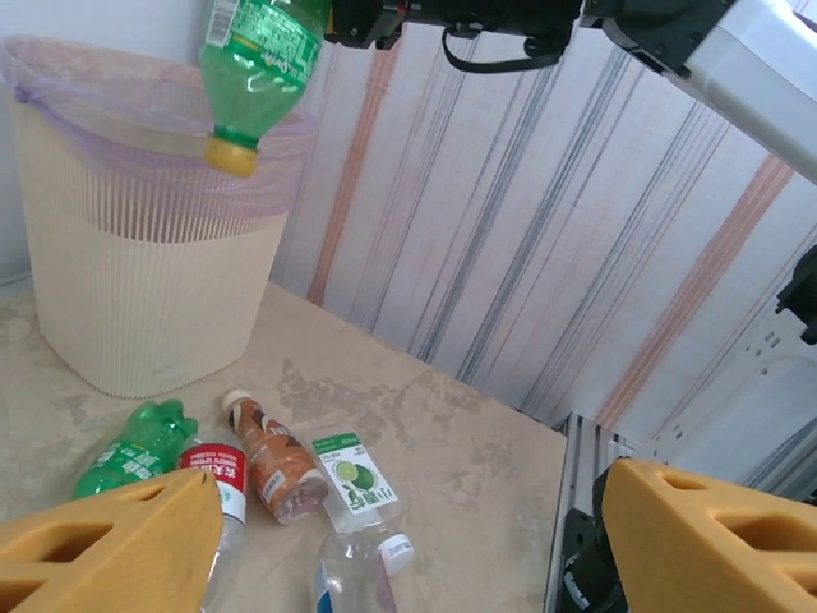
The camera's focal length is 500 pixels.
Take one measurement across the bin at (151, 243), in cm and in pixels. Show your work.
True size ≈ 37.7 cm
Edges: (94, 386), (162, 62)
Apparent size = √((162 - 94)² + (386 - 62)²) = 331 px
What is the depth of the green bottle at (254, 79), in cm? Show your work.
True size ≈ 5.6 cm
Edges: (201, 65), (302, 92)
Apparent size = √((302 - 201)² + (92 - 65)²) = 105 px
Depth = focal length × true size / apparent size = 500 × 5.6 / 105 = 26.7 cm
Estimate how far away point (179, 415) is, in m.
0.468
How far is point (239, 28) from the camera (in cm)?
26.0
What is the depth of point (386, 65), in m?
0.716
